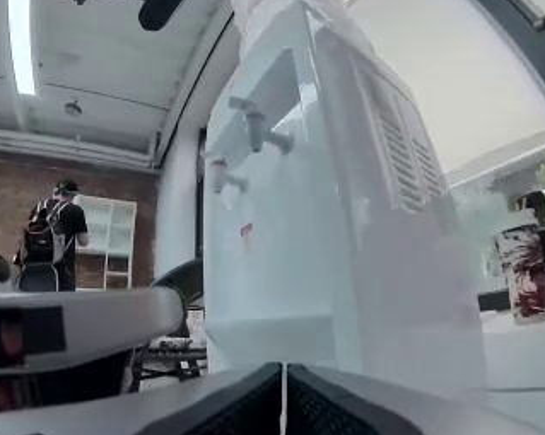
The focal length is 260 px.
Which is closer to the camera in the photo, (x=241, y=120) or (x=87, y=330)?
(x=87, y=330)

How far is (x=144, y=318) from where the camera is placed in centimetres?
10.8

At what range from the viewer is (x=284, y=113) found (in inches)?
12.61

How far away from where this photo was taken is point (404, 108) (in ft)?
1.118

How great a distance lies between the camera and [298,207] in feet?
0.874

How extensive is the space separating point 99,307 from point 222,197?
1.104 ft

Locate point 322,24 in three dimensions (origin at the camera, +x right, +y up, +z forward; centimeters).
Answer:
(5.7, 23.9, 27.9)

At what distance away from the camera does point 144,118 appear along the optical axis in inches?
116.42

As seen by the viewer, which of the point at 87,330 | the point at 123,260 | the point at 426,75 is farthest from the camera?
the point at 123,260

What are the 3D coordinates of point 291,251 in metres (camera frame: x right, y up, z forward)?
(0.019, -0.035, 0.263)

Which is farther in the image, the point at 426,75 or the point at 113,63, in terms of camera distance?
the point at 113,63

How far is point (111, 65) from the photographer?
219.3cm

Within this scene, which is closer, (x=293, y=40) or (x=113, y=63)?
(x=293, y=40)

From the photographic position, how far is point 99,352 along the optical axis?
0.302ft

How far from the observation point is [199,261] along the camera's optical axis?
583 millimetres

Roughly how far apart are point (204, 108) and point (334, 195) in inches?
109.40

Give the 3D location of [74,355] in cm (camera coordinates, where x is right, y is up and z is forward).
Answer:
(-8.5, -5.6, 8.6)

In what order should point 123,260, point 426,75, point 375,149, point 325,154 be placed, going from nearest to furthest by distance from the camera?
point 325,154 < point 375,149 < point 426,75 < point 123,260

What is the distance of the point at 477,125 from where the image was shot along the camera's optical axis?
0.633 metres

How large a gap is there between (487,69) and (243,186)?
845 millimetres

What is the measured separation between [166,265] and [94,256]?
1.053m

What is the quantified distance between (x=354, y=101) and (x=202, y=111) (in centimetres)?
274.1

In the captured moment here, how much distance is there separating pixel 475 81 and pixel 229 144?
0.798 meters
